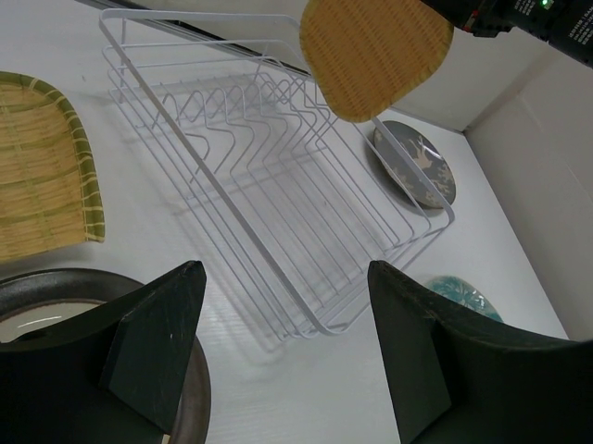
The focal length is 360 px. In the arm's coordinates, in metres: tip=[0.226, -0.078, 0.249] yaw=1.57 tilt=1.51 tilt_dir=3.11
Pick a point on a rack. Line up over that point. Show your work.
Rack: at (272, 175)
Spot straight below the gripper: (164, 381)
Gap right in the picture ≈ 0.095 m
Gap up in the picture ≈ 0.293 m
Picture right, in the arm's axes = (cos(yaw), sin(yaw)) = (cos(1.57), sin(1.57)) = (0.001, 1.000)
Picture up, in the arm's axes = (-sin(yaw), cos(yaw)) = (-1.000, 0.001)
Move = gap right × picture right + gap up × picture up = 0.095 × (0.001, 1.000) + 0.293 × (-1.000, 0.001) = (-0.293, 0.095) m
New position = tip + move = (0.226, -0.078) + (-0.293, 0.095) = (-0.067, 0.017) m
Distance to move = √((-0.293)² + 0.095²) = 0.308 m
Already lined up (within 0.02 m)? 0.308 ≥ 0.02, so no
